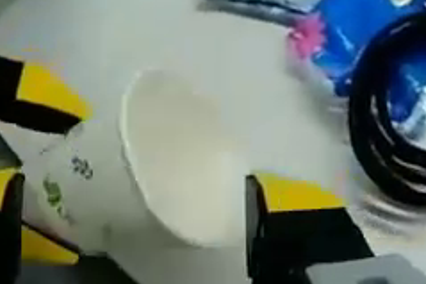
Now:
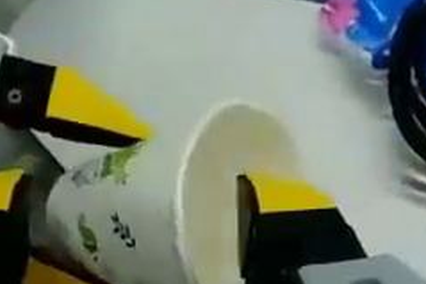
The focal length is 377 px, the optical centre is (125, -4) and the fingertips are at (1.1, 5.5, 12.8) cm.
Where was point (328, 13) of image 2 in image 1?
[296, 39]
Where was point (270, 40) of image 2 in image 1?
[237, 61]
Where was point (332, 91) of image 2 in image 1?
[294, 116]
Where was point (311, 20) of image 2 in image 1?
[279, 44]
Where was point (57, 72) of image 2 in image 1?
[25, 68]
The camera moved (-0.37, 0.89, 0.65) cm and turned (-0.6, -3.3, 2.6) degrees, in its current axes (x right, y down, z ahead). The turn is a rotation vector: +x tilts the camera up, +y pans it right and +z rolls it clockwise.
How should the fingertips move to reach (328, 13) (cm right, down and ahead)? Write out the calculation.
In image 1: (296, 39)
Lens distortion: significant, but it mostly cancels in the depth
With the camera's turn undone = (296, 39) rotated by (0.6, 3.3, -2.6) degrees = (324, 28)
Shift in y = 28 - 13 = 15 px
Pixels from centre = 28 - (-4) = 32 px
Depth = (focal length * move down - pixels from centre * move ahead) / shift = (377 * 0.89 - 32 * 0.65) / 15 = (335.53 - 20.8) / 15 = 314.73 / 15 = 21.0 cm
Right of the camera ≈ 12.7 cm
Down from the camera ≈ 1.1 cm
From the fingertips = (right, down, depth) - fingertips = (12.7, 1.1, 21.0) - (1.1, 5.5, 12.8) = (11.6, -4.4, 8.2) cm
Is that point where the fingertips would close? no
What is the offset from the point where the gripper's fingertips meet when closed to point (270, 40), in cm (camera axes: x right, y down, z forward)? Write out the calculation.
In image 1: (237, 61)
Lens distortion: too large to triangulate
Depth ≈ 24.9 cm
Right of the camera ≈ 10.1 cm
Down from the camera ≈ 3.1 cm
From the fingertips = (right, down, depth) - fingertips = (10.1, 3.1, 24.9) - (1.1, 5.5, 12.8) = (9.0, -2.4, 12.1) cm
Is that point where the fingertips would close? no
